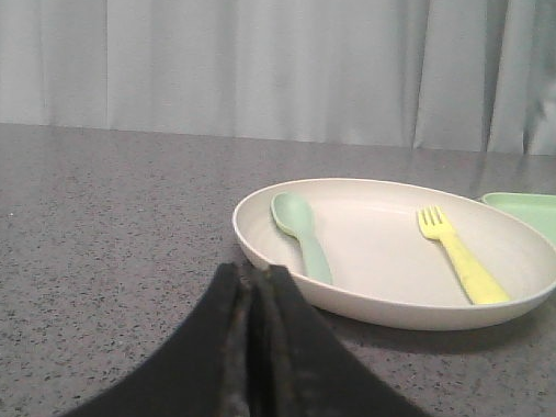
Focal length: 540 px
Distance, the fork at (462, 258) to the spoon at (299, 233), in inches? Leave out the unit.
4.6
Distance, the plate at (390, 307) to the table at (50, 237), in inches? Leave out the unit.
10.2
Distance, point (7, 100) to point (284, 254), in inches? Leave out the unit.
21.7
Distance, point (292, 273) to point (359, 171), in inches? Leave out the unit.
13.9
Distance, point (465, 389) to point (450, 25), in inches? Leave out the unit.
22.7
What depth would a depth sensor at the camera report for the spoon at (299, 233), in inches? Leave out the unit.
16.2
